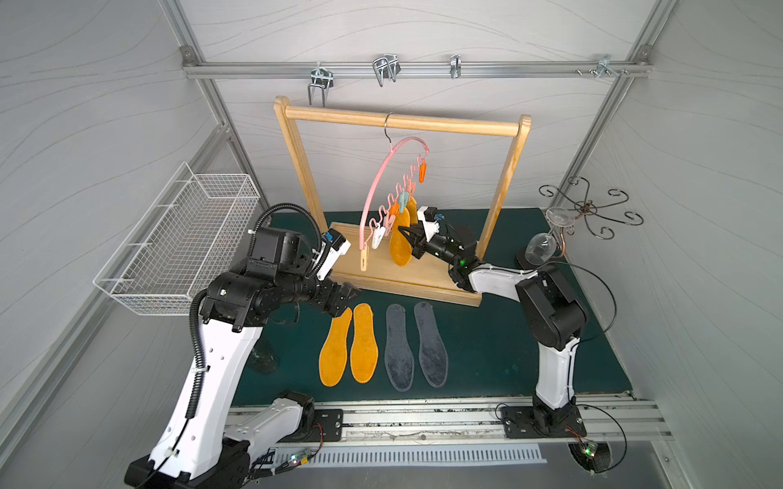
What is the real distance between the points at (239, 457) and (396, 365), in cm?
48.0
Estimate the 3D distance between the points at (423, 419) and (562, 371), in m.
0.375
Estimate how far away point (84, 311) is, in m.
0.520
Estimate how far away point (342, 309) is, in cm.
55.8
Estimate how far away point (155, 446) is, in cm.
36.0
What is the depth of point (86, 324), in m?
0.508
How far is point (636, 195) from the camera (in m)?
0.838
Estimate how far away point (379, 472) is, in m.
0.696
